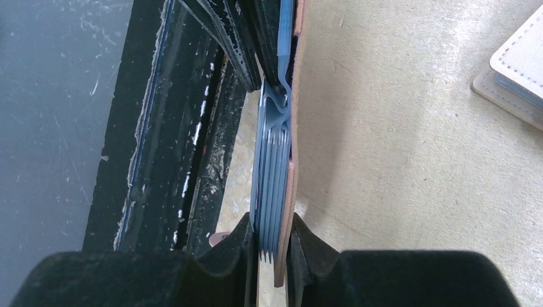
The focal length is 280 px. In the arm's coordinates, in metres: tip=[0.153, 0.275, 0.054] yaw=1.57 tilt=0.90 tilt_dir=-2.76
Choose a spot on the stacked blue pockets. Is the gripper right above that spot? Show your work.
Stacked blue pockets: at (274, 166)
Where the gripper would land: (302, 214)
Gap right in the image ≈ 0.020 m (measured parallel to the ground, though from here the point appears left of the landing spot)
Gap up in the image ≈ 0.029 m
Image right, in the arm's axes = (cos(yaw), sin(yaw)) = (cos(1.57), sin(1.57)) = (0.001, 1.000)
Image up, in the arm's axes = (-sin(yaw), cos(yaw)) = (-1.000, 0.001)
Move = gap right · image right + gap up · image up = 0.020 · (0.001, 1.000) + 0.029 · (-1.000, 0.001) = (-0.029, 0.020) m
Goal = tip + move = (0.153, 0.275) + (-0.029, 0.020) = (0.124, 0.295) m
Length of the move = √((-0.029)² + 0.020²) = 0.035 m
Lined up (within 0.02 m)? 0.035 ≥ 0.02, so no
